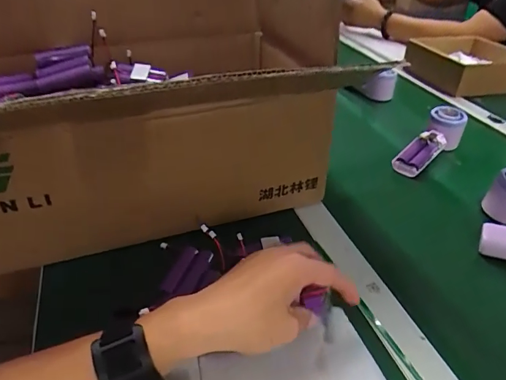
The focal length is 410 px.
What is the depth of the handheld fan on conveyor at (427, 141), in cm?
68.0
